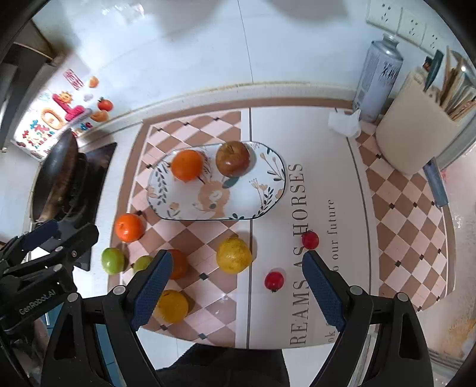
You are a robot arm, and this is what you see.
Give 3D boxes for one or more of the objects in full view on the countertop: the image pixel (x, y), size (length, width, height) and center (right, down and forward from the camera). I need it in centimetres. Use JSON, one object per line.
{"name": "small red fruit", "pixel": [310, 240], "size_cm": [2.9, 2.8, 2.3], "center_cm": [12.1, 7.9, 28.6]}

